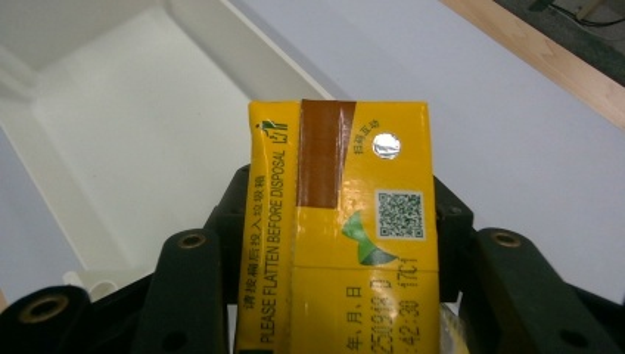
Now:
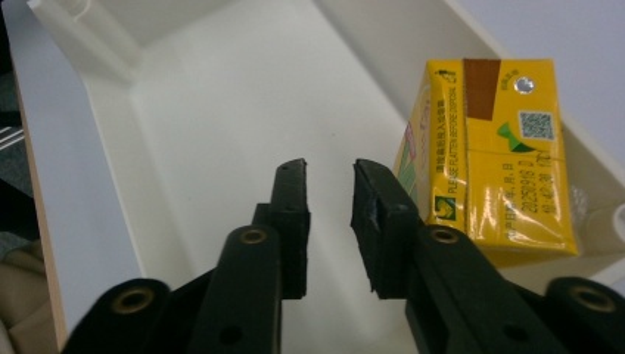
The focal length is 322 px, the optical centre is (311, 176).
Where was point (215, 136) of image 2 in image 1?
[110, 129]
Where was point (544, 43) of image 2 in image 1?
[336, 36]
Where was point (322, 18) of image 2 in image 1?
[183, 35]
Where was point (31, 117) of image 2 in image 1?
out of view
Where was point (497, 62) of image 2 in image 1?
moved
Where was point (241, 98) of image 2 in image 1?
[127, 99]
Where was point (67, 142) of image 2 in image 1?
out of view
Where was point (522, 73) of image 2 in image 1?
moved
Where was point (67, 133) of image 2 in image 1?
out of view
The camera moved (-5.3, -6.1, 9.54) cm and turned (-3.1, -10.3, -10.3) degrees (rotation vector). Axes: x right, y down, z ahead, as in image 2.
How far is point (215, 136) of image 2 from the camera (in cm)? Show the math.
Same point in image 1: (110, 129)
Lens distortion: small
With the camera's turn undone = (110, 129) rotated by (3.1, 10.3, 10.3) degrees = (193, 88)
Shift in y = 88 − 136 = -48 px
Pixels from centre = 88 − 176 = -88 px
Depth = (focal length × move down − pixels from centre × move ahead) ÷ shift = (322 × (-6.1) − (-88) × 9.54) ÷ (-48) = (-1964.2 − (-839.52)) ÷ (-48) = -1124.68 ÷ (-48) = 23.4 cm
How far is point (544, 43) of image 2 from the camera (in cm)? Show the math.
Same point in image 1: (336, 36)
Lens distortion: small
With the camera's turn undone = (336, 36) rotated by (3.1, 10.3, 10.3) degrees = (425, 22)
Shift in x = 425 − 544 = -119 px
Pixels from centre = 425 − 311 = 114 px
Depth = (focal length × move right − pixels from centre × move ahead) ÷ shift = (322 × (-5.3) − 114 × 9.54) ÷ (-119) = (-1706.6 − 1087.56) ÷ (-119) = -2794.16 ÷ (-119) = 23.5 cm
